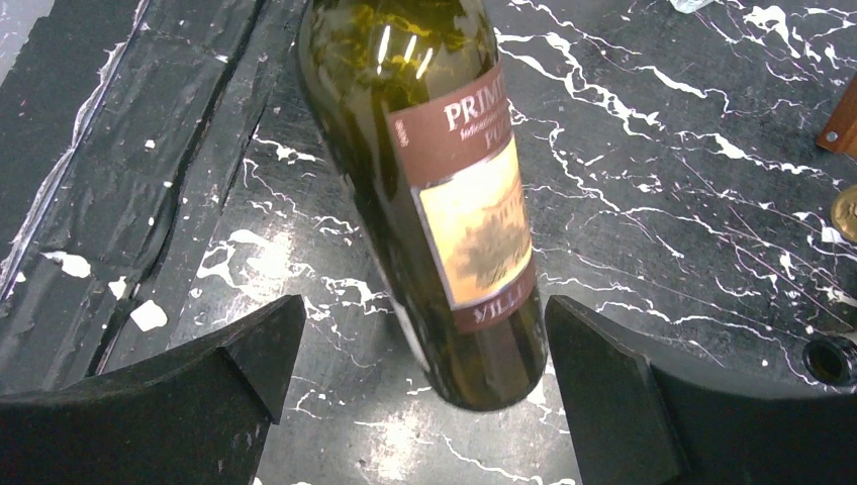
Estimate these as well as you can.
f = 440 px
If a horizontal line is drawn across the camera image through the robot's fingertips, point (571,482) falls below it.
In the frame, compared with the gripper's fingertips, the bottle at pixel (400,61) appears higher.
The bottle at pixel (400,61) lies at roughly 137 millimeters from the camera.
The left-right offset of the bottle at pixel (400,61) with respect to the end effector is 6 millimeters left.
